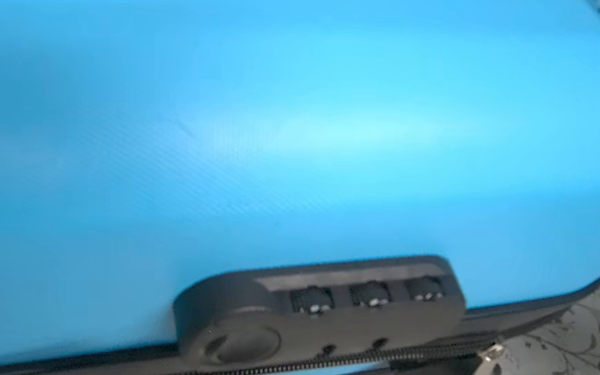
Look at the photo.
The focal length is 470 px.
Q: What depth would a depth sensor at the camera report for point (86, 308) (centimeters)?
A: 11.0 cm
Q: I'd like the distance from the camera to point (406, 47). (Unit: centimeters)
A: 11.0 cm
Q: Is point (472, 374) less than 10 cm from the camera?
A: no
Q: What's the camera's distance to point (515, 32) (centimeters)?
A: 12.3 cm
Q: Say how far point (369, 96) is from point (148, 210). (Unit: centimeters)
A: 5.3 cm
